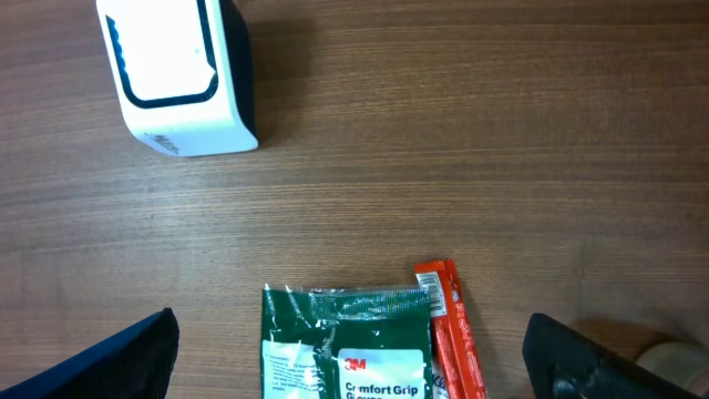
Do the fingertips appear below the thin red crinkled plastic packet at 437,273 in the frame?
Yes.
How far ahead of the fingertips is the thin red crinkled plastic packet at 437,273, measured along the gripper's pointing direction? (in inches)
5.9 inches from the fingertips.
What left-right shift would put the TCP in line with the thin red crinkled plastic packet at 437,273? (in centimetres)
Around 6.3 centimetres to the right.
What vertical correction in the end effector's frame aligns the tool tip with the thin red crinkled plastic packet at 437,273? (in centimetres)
Move 9.2 centimetres down.
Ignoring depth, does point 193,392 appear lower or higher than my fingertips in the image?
In the image, point 193,392 appears lower than the fingertips.
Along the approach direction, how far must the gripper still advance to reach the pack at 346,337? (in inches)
4.9 inches forward.
